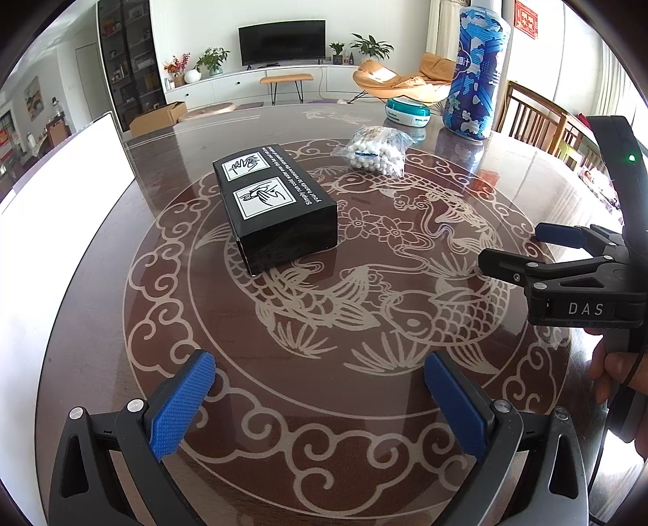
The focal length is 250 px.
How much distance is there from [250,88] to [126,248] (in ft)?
8.90

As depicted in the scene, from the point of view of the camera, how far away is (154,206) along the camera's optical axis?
0.650 feet

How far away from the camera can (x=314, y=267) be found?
150 millimetres

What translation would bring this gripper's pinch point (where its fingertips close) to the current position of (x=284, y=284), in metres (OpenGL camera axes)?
(-0.019, 0.033, -0.013)

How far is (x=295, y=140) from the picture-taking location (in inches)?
10.45

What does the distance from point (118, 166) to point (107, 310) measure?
0.637ft

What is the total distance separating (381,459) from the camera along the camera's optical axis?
0.09m

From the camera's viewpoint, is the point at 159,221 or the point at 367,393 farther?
the point at 159,221

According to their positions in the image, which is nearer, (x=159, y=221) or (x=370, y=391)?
(x=370, y=391)

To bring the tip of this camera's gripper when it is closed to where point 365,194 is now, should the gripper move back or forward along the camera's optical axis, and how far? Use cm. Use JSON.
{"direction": "forward", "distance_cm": 6.5}

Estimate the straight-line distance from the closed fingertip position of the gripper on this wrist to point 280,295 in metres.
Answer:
0.03

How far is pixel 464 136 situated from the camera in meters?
0.31

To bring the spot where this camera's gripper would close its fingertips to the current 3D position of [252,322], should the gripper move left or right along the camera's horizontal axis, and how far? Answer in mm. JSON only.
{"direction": "left", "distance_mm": 35}

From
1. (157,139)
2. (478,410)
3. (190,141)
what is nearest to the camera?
(478,410)

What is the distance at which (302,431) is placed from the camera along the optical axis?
0.318 feet

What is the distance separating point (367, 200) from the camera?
0.19 m

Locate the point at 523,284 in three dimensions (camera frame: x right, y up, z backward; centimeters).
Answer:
(11.9, -0.2, -10.8)

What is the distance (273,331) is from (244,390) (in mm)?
34

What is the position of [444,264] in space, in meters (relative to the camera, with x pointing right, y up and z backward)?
(0.085, 0.011, -0.152)

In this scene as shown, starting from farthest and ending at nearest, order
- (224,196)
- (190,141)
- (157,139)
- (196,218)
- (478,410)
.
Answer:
1. (157,139)
2. (190,141)
3. (196,218)
4. (224,196)
5. (478,410)

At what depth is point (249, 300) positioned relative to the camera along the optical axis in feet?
0.45

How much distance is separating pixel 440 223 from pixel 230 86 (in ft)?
9.27

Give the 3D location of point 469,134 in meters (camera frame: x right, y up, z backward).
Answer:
(0.245, 0.237, -0.298)

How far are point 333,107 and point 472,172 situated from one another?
0.27 metres

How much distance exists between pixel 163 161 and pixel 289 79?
2.24 m

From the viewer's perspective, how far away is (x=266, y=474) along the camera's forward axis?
84 mm

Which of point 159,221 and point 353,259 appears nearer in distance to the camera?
point 353,259
